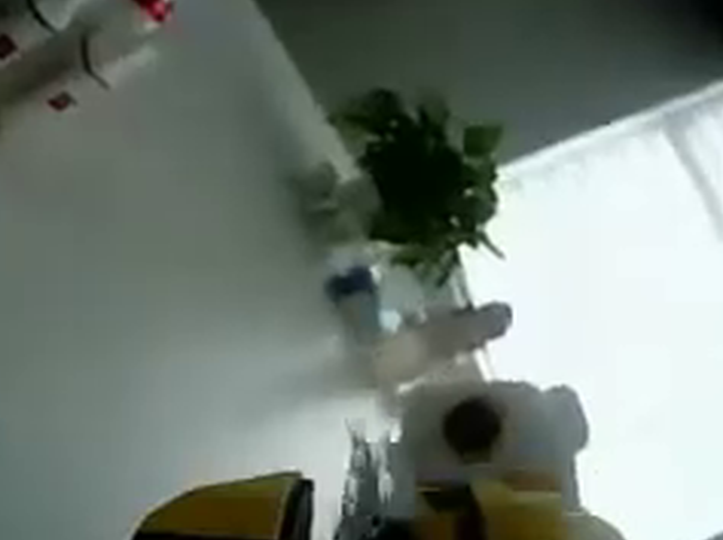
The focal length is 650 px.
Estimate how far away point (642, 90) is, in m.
2.62
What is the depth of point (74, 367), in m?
0.34
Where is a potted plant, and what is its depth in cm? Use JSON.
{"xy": [431, 169], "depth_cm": 116.7}
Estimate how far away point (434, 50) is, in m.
2.83
